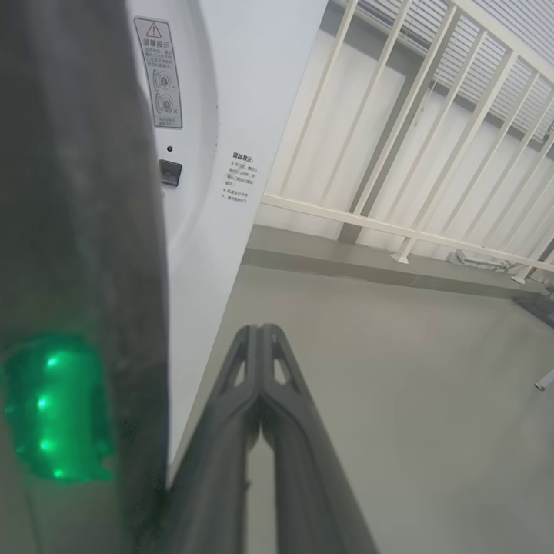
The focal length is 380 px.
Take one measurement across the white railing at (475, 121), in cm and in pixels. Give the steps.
Actual size ~ 84.3 cm
Edge pixels: (425, 242), (513, 34)
Size in the image = sqrt((513 - 425)**2 + (242 - 34)**2) = 226 px
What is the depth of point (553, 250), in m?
2.079
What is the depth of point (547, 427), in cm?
104.5
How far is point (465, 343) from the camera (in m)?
1.355
